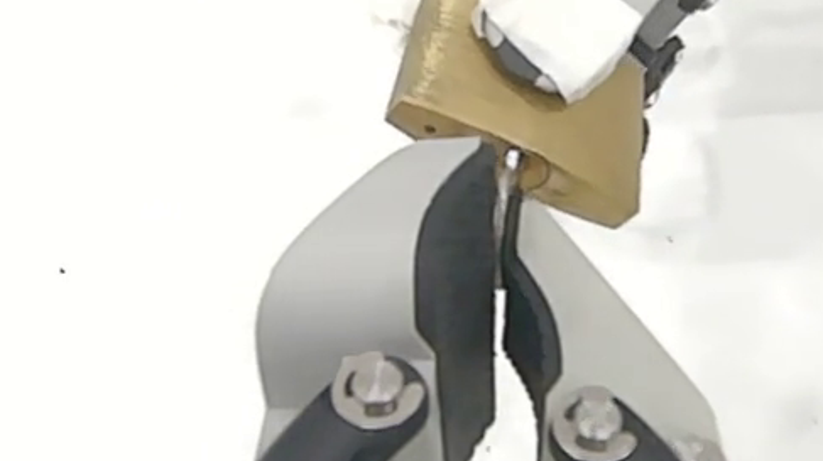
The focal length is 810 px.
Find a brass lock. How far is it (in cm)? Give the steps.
Position in the image: (577, 156)
Endpoints: (408, 39), (641, 154)
Size in pixels = √((641 - 408)² + (154 - 39)²) = 260 px
Actual size ≈ 4.5 cm
Depth = focal length · actual size / size in pixels = 810 · 4.5 / 260 = 14.0 cm
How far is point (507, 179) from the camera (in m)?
0.130
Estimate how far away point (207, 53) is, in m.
0.389
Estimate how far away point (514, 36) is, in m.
0.128
